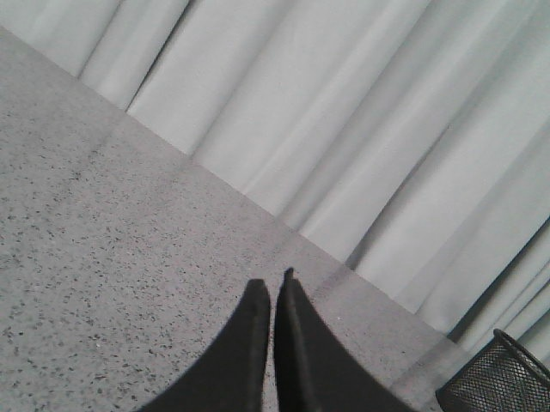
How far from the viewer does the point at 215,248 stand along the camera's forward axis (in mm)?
404

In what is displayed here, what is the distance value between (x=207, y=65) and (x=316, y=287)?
12.49 inches

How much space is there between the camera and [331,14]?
22.76 inches

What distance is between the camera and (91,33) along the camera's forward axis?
1.810 feet

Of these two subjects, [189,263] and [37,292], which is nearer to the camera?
[37,292]

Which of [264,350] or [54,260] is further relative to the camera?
[54,260]

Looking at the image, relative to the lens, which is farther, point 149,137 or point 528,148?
point 528,148

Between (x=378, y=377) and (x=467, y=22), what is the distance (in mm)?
464

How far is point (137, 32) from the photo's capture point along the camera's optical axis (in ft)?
1.82

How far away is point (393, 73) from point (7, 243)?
52.2 cm

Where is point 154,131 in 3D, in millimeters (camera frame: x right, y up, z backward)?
(-168, 79, -587)

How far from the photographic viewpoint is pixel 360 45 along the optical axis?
551mm

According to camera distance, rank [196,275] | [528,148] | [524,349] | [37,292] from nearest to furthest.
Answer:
[37,292] → [196,275] → [524,349] → [528,148]

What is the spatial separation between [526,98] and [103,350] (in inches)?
24.54

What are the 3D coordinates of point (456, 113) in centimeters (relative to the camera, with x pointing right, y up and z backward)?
(26.9, 11.2, -63.4)

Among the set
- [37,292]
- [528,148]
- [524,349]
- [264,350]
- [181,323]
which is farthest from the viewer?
[528,148]

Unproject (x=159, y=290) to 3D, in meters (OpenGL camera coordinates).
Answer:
(-0.080, -0.070, -0.291)

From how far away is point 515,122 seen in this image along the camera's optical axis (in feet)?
2.00

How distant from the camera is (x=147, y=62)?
0.56 metres

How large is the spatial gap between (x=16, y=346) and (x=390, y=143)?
0.51 meters

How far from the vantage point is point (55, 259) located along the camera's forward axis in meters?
0.25

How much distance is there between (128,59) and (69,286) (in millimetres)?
399

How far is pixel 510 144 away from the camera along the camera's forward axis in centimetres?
61.2
